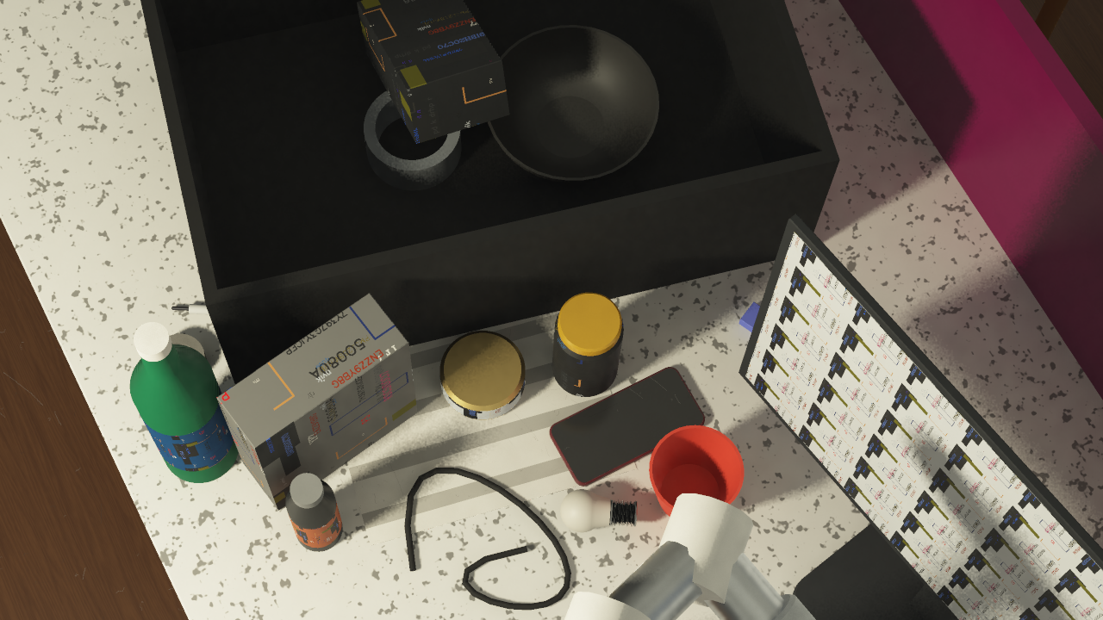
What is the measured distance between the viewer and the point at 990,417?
200.1 cm

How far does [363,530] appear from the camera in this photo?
194.3cm

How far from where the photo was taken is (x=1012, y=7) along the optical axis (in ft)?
6.035

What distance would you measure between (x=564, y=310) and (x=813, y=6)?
51.3 cm

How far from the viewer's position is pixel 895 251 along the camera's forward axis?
6.777 feet

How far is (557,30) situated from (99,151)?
497 mm

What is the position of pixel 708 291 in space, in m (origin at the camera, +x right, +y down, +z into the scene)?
(0.162, -0.019, 2.044)

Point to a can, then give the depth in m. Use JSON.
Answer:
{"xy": [482, 375], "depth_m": 1.967}

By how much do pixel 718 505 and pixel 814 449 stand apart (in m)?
0.372

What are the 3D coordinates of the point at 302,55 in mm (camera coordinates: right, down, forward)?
(-266, -273, 2131)

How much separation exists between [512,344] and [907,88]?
1.682ft

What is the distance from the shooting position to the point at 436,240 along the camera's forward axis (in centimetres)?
181.8

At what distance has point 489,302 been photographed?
77.21 inches

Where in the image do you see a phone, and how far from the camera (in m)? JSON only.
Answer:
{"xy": [625, 425], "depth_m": 1.979}

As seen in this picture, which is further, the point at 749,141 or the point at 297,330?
the point at 749,141

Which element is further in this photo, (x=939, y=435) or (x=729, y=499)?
(x=729, y=499)

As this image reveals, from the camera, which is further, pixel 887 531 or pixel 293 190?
pixel 293 190

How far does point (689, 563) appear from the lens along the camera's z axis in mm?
1469

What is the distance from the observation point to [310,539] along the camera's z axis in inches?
74.47
